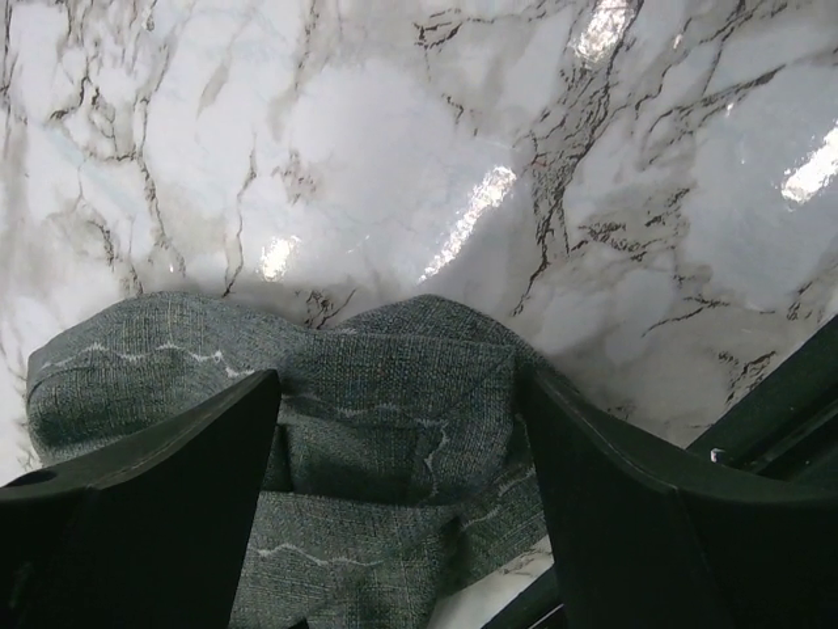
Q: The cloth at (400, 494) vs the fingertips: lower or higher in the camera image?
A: lower
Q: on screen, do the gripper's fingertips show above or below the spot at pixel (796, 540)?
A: above
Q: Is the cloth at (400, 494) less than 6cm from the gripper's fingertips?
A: yes
